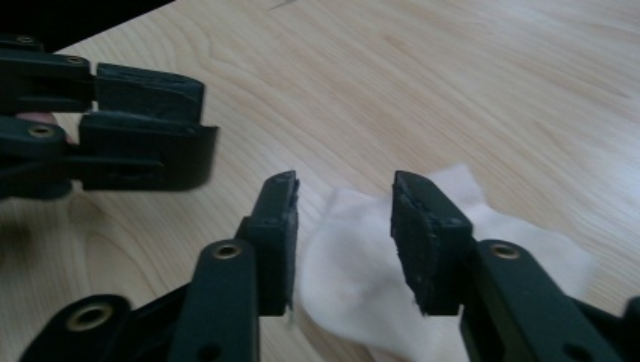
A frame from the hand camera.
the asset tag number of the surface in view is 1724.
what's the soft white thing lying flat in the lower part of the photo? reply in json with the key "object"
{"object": "piece of white fabric"}

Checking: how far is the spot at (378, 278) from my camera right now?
125mm

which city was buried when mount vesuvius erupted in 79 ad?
pompeii was buried by the eruption, along with nearby towns like herculaneum.

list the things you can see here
there are two black grippers, a piece of white fabric and a light wood-grain tabletop.

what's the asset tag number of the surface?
it's 1724

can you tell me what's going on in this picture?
black gripper jaws are held open over a piece of white fabric on a light wood-grain surface, with another black gripper off to the left.

